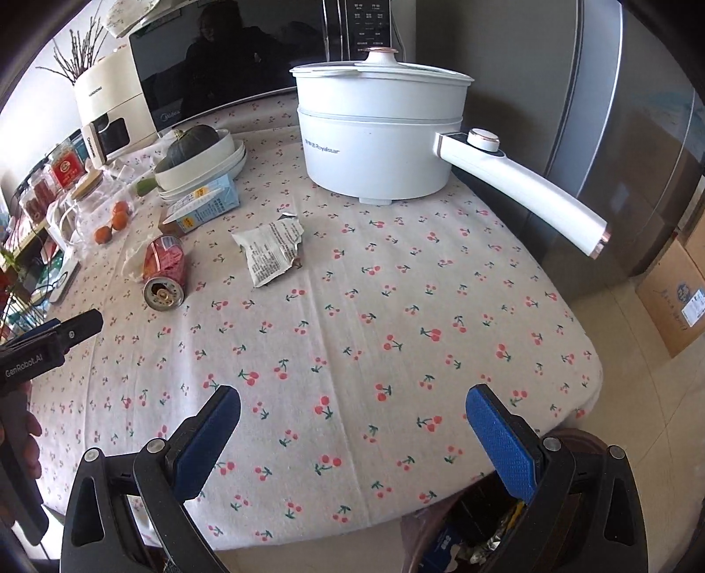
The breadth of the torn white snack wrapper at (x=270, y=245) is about 6 centimetres.
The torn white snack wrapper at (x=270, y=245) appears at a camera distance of 26 centimetres.
